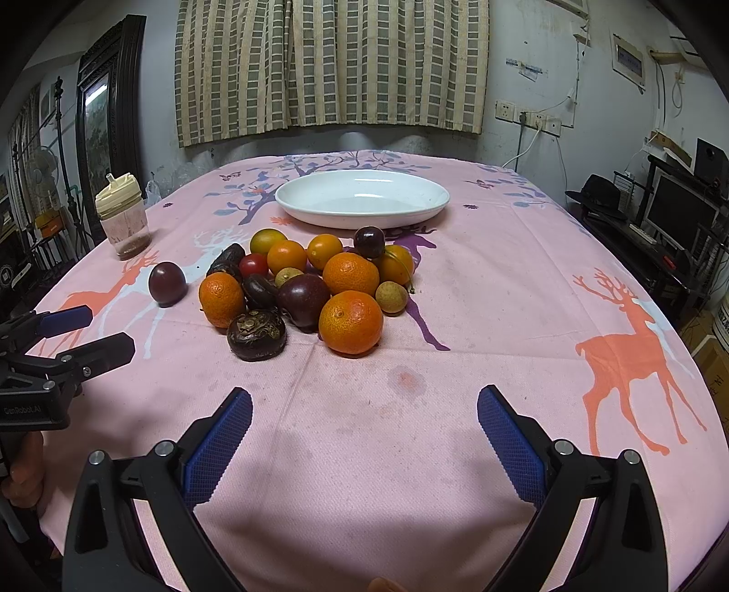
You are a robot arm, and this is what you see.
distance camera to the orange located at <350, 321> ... 176 millimetres
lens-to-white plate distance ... 436 millimetres
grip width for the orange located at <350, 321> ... 42 millimetres
